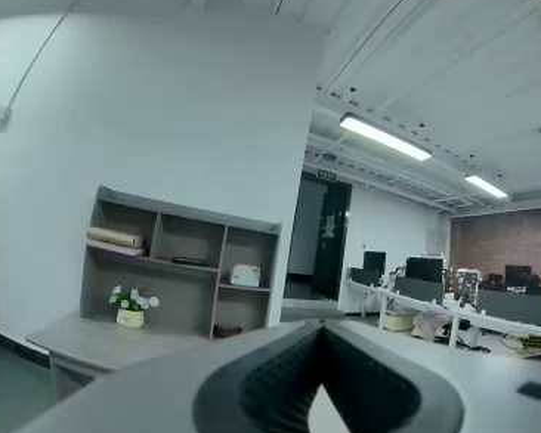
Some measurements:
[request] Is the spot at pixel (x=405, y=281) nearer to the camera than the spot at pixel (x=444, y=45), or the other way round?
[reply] The spot at pixel (x=444, y=45)
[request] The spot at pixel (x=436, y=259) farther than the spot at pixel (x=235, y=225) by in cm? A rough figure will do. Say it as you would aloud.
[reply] One hundred four centimetres
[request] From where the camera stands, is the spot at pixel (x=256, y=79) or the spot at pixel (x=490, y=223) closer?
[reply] The spot at pixel (x=256, y=79)
